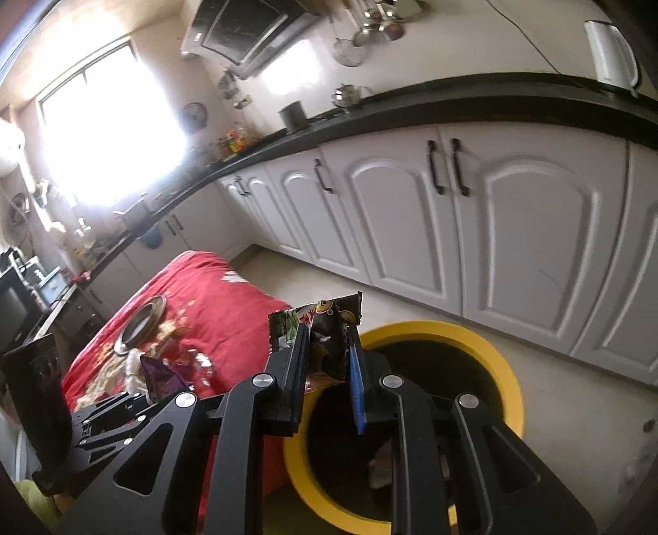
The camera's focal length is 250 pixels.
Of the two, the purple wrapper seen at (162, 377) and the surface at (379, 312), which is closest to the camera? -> The purple wrapper seen at (162, 377).
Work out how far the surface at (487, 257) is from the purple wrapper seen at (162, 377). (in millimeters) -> Around 655 millimeters.
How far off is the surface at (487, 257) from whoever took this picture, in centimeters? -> Around 53.0 centimeters.
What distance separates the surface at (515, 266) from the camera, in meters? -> Around 0.476 meters.
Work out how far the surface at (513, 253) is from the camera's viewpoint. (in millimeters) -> Around 461 millimeters.
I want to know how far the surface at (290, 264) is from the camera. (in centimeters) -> Around 161.4 centimeters.
